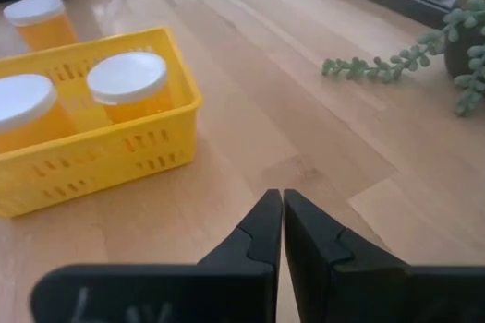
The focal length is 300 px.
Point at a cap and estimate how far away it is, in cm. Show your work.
Pixel: (127, 77)
Endpoints: (89, 87), (165, 68)
Apparent size = sqrt((165 - 89)^2 + (87 - 68)^2) = 78 px
True size: about 4.4 cm
Distance from the camera = focal length * true size / apparent size = 300 * 4.4 / 78 = 16.9 cm
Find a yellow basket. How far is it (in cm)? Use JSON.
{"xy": [17, 181], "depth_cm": 16.6}
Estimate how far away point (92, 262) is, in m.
0.170
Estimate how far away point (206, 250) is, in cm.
17.3
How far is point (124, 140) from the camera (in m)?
0.170
